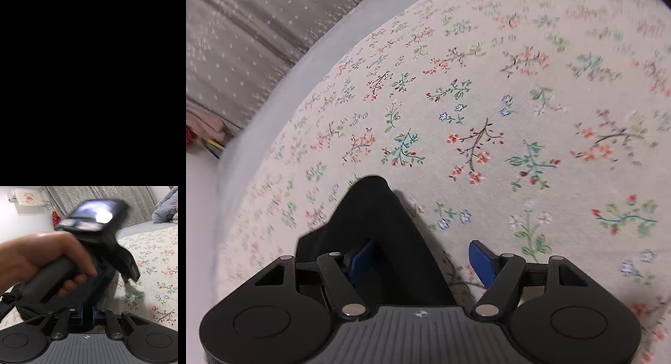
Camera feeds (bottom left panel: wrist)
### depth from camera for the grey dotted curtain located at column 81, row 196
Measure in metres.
I'd say 1.909 m.

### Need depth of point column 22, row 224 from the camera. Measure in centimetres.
Point column 22, row 224 sits about 145.2 cm away.

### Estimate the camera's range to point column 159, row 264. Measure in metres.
It's about 0.194 m away.

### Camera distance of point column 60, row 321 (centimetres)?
It's roughly 7.0 cm from the lens.

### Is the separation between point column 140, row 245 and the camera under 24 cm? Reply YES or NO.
NO

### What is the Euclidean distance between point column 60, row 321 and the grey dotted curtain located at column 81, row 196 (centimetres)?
About 264.7 cm, straight-line.

